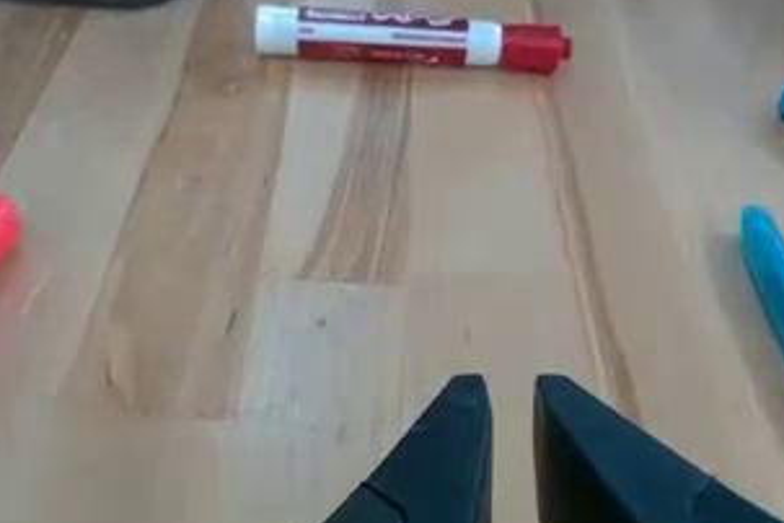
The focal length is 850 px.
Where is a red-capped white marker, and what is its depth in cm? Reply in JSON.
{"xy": [298, 32], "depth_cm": 31.7}
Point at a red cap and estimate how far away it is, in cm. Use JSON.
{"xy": [534, 40], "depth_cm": 32.4}
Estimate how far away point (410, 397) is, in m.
0.220
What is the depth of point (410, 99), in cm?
31.5
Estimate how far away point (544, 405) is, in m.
0.100
